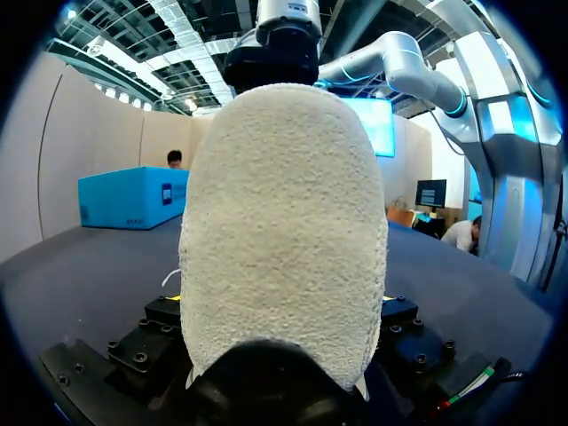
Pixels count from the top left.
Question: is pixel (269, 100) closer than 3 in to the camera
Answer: Yep

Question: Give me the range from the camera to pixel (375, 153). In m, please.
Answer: 1.660

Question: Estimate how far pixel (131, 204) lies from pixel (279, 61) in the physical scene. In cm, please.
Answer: 40.4

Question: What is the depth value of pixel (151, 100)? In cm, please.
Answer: 377.8

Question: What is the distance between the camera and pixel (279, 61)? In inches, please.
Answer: 5.9

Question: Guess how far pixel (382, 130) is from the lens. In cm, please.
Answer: 159.3

